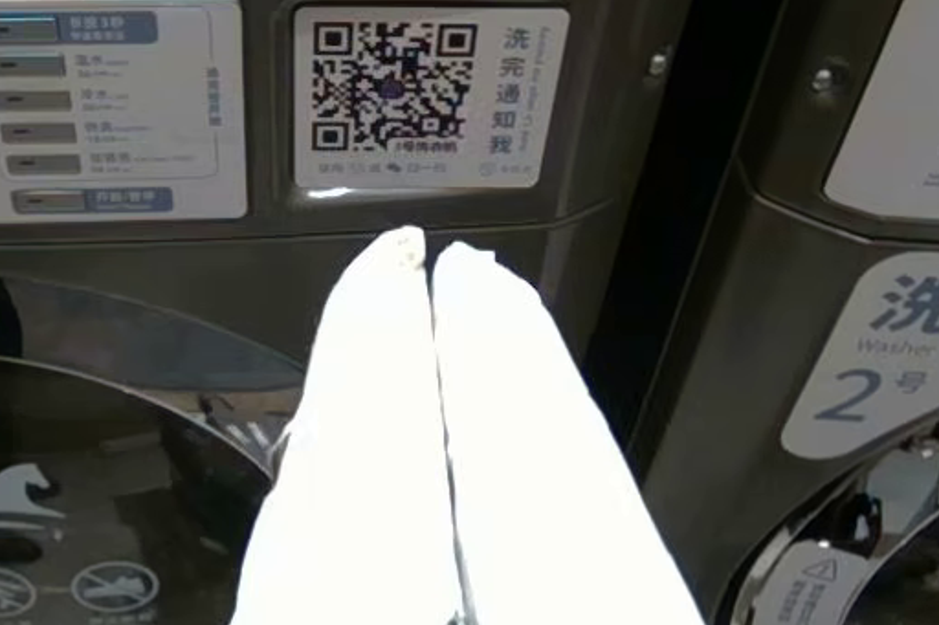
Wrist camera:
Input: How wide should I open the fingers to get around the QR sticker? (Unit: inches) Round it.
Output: 4 inches.
